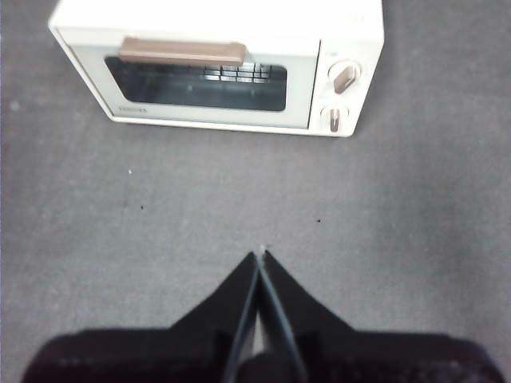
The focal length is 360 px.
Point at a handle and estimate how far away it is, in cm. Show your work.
Location: (136, 49)
Opposite edges: (120, 49), (243, 55)
Apparent span = √((243 − 120)² + (55 − 49)²) = 123 px
Real span ≈ 13.0 cm
Distance = focal length × real span / apparent span = 360 × 13.0 / 123 = 38.0 cm
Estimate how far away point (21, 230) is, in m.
0.492
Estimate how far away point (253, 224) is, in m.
0.496
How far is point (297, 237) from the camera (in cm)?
48.8
